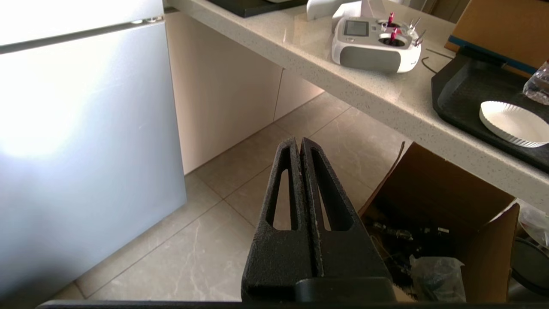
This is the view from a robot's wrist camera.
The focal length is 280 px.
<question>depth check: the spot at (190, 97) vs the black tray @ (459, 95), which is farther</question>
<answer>spot at (190, 97)</answer>
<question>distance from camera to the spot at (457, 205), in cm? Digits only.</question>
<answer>111.2</answer>
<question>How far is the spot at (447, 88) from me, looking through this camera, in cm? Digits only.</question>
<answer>47.1</answer>
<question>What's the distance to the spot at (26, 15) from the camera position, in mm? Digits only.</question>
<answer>484</answer>
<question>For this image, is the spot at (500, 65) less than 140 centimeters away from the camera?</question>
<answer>Yes.</answer>
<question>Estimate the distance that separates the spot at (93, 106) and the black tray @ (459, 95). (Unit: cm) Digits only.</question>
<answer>78.9</answer>
